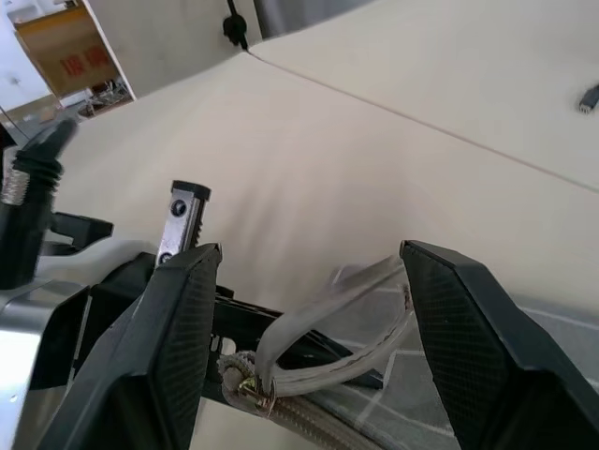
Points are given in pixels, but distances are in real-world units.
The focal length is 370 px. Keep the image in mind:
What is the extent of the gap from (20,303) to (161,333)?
2.62 inches

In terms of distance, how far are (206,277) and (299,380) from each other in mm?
49

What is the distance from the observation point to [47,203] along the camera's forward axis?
0.126 metres

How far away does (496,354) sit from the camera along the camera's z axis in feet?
0.197

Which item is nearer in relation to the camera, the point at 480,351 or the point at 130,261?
the point at 480,351

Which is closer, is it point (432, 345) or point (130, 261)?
point (432, 345)

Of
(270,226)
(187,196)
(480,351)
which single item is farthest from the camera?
(270,226)

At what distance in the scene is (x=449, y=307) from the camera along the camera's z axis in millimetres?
75

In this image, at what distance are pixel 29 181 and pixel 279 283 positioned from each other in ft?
0.538

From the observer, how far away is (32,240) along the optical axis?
0.119 m

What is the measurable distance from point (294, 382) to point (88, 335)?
71mm

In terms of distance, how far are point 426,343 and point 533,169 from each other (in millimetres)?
250

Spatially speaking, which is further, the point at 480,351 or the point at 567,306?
the point at 567,306

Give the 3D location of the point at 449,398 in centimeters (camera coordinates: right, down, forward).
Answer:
(3.2, 3.5, 7.4)

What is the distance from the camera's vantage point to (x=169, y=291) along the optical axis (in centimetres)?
7.0

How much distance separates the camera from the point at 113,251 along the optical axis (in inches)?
6.03

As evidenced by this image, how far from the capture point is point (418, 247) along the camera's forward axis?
0.309ft

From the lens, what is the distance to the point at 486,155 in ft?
0.985

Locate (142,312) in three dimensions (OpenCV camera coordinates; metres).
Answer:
(-0.027, 0.016, 0.065)

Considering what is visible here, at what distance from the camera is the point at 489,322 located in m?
0.062

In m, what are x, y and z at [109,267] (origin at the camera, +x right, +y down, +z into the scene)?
(-0.074, 0.017, 0.146)

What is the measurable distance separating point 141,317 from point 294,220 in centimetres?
23.8

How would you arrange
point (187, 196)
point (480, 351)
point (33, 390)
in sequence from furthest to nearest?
point (187, 196) → point (33, 390) → point (480, 351)
